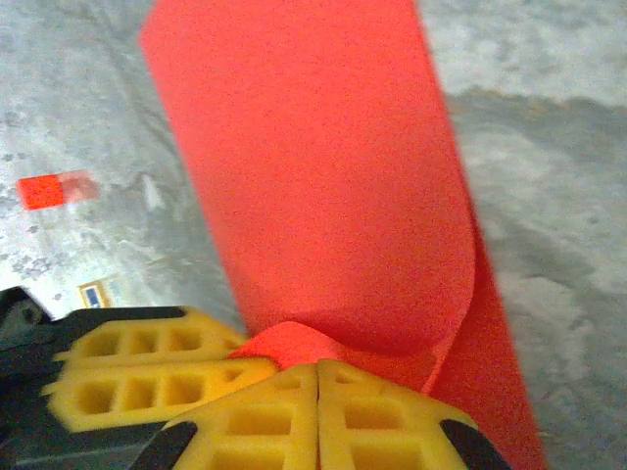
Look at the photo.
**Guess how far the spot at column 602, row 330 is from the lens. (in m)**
~0.055 m

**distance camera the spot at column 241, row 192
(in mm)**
~119 mm

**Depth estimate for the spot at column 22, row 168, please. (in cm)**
~58.9 cm

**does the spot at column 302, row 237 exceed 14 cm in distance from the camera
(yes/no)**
No

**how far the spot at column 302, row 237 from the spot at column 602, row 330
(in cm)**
~6.7 cm

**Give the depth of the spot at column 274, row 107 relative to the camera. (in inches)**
~3.8 in

